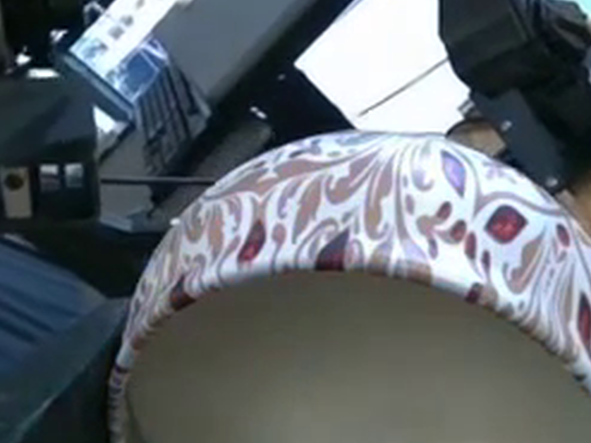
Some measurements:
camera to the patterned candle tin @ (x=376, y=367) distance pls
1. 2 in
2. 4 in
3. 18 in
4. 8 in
2.
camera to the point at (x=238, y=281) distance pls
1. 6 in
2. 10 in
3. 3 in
3.
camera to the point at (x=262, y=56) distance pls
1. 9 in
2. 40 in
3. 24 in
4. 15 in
2.
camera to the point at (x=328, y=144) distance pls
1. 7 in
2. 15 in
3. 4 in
3.
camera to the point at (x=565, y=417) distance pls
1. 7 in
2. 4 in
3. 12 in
2.
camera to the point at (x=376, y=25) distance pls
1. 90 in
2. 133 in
2.
